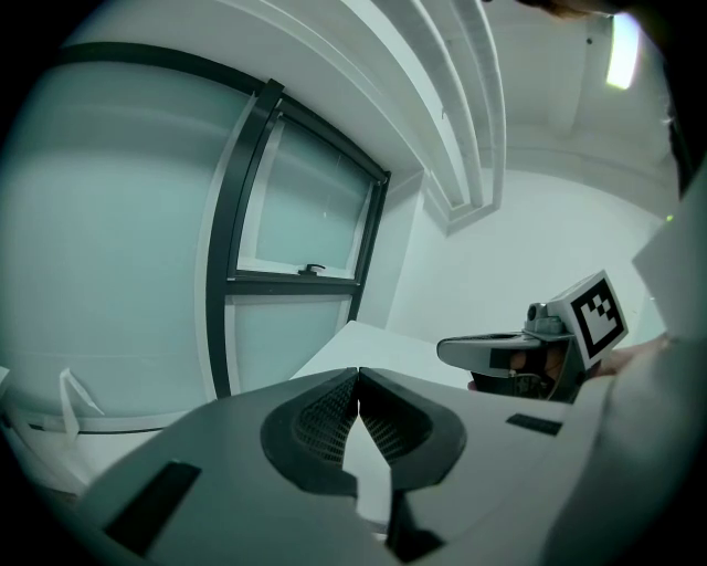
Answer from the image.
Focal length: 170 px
Estimate depth: pixel <424, 134>. -> 805 millimeters.
Please determine whether pixel <502, 208> is closer to the camera than pixel <249, 387>. -> No.
I need to know: is pixel <369, 236> over 3000 millimeters from the camera? -> No.
How far from the camera would you say pixel <465, 357> is? -> 142 millimeters.
Are the camera and pixel <505, 270> separated by more than 3000 millimeters? -> No.
